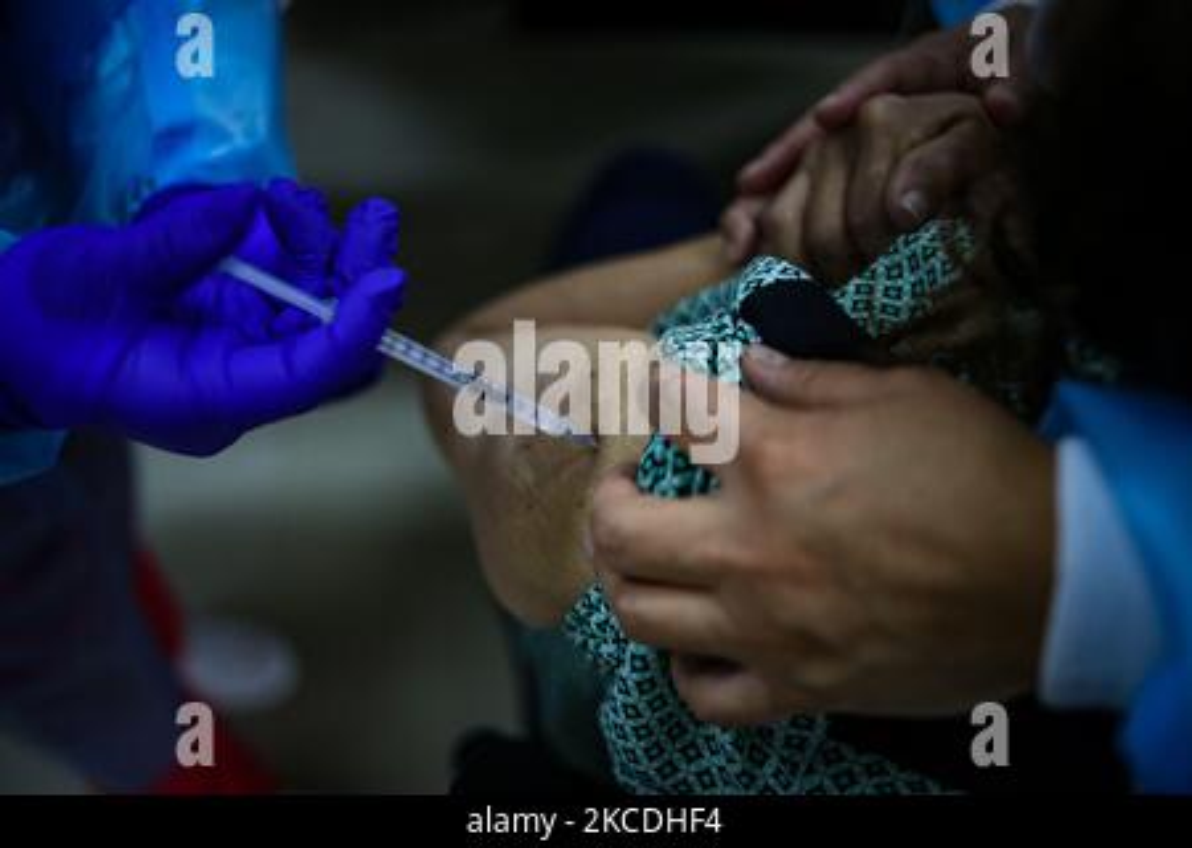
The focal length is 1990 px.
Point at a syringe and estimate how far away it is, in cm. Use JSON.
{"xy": [414, 356], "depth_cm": 44.8}
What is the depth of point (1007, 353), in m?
0.413
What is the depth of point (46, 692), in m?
0.591
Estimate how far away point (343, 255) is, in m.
0.441
